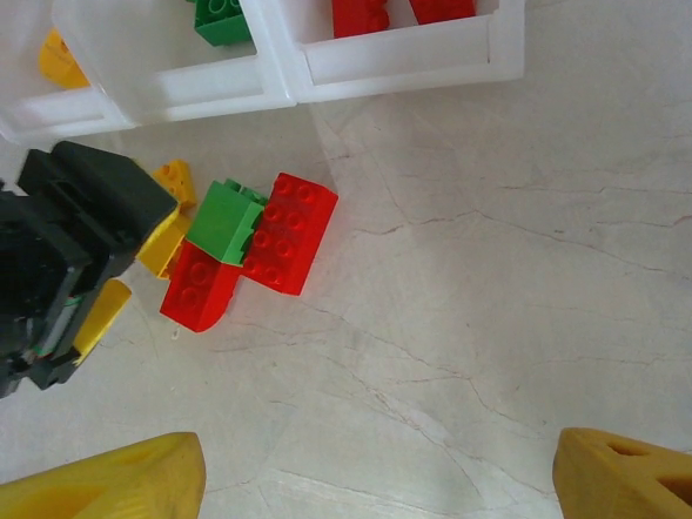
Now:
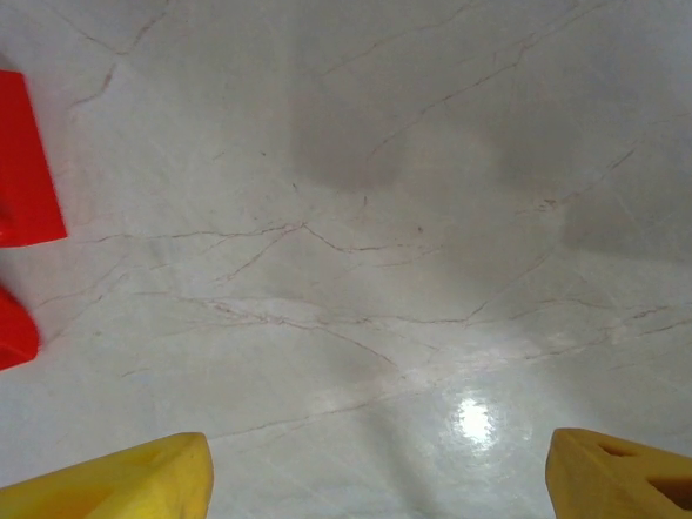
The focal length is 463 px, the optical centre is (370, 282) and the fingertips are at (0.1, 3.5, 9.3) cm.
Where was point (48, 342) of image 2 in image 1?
[231, 349]
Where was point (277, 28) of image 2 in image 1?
[517, 267]
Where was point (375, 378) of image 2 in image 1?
[462, 499]
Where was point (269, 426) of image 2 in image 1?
[362, 493]
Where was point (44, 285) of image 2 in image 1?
[256, 314]
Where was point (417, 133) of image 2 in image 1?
[572, 368]
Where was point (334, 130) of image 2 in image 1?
[520, 337]
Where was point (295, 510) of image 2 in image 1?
out of view
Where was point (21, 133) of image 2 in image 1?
[319, 229]
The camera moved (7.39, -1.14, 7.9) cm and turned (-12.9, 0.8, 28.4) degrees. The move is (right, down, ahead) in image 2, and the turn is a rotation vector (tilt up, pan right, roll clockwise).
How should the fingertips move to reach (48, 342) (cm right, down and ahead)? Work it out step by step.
In image 1: (231, 349)
Lens distortion: small
With the camera's turn undone = (231, 349) rotated by (12.9, -0.8, -28.4) degrees = (250, 307)
Disparity in x = 250 − 48 = 202 px
Pixels from centre = 250 − 370 = -120 px
Depth = (focal length × move right − pixels from centre × move ahead) ÷ disparity = (463 × 7.39 − (-120) × 7.9) ÷ 202 = (3421.57 − (-948)) ÷ 202 = 4369.57 ÷ 202 = 21.6 cm
Right of the camera ≈ -15.2 cm
Down from the camera ≈ 2.8 cm
From the fingertips = (right, down, depth) − fingertips = (-15.2, 2.8, 21.6) − (0.1, 3.5, 9.3) = (-15.3, -0.7, 12.3) cm
Is that point where the fingertips would close? no
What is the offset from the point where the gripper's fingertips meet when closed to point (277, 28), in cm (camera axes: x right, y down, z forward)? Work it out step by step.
In image 1: (517, 267)
Lens distortion: small
With the camera's turn undone = (517, 267) rotated by (12.9, -0.8, -28.4) degrees = (465, 94)
Disparity in x = 465 − 277 = 188 px
Pixels from centre = 465 − 370 = 95 px
Depth = (focal length × move right − pixels from centre × move ahead) ÷ disparity = (463 × 7.39 − 95 × 7.9) ÷ 188 = (3421.57 − 750.5) ÷ 188 = 2671.07 ÷ 188 = 14.2 cm
Right of the camera = (x − centre x) × depth ÷ focal length = (277 − 370) × 14.2 ÷ 463 = -2.9 cm
Down from the camera = (y − centre y) × depth ÷ focal length = (28 − 282) × 14.2 ÷ 463 = -7.8 cm
From the fingertips = (right, down, depth) − fingertips = (-2.9, -7.8, 14.2) − (0.1, 3.5, 9.3) = (-3.0, -11.3, 4.9) cm
Is that point where the fingertips would close? no
